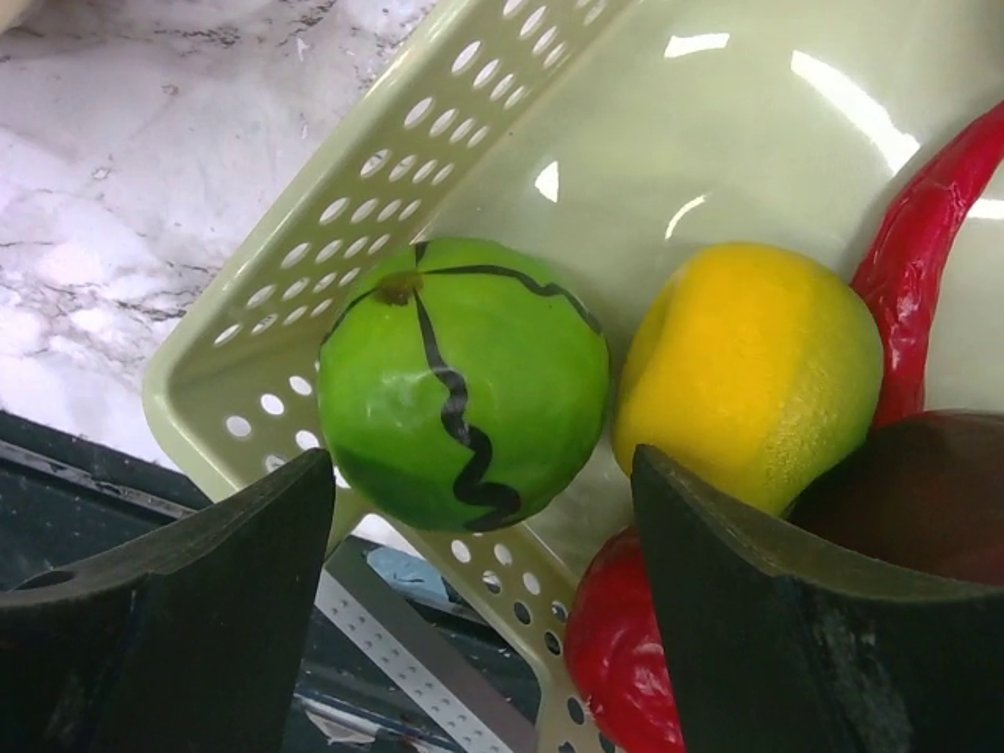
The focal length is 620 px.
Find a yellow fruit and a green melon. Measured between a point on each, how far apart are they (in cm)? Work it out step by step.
Yellow fruit: pixel (750, 380), depth: about 14.1 cm
Green melon: pixel (465, 375), depth: about 13.7 cm
Gap across the image: about 6.5 cm
Depth gap = 14.1 - 13.7 = 0.4 cm
Straight-line distance = sqrt(gap across the image^2 + depth gap^2) = sqrt(6.5^2 + 0.4^2) = 6.5 cm
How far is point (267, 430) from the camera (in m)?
0.17
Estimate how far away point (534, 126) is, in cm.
19.0
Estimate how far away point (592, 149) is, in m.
0.19
